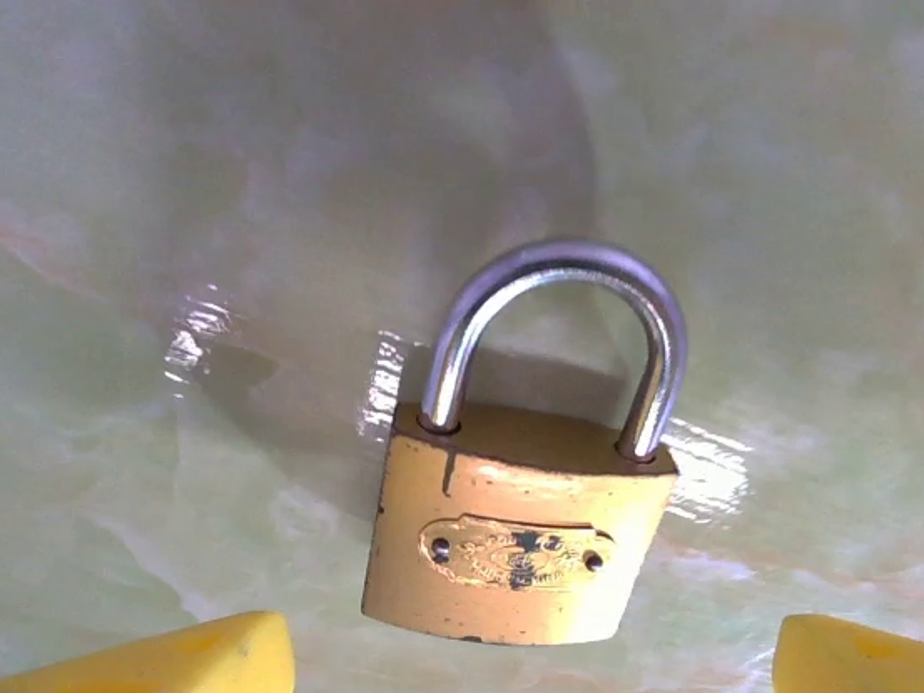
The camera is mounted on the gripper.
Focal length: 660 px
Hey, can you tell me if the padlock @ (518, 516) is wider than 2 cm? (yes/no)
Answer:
yes
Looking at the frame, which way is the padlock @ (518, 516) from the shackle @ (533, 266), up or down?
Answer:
down
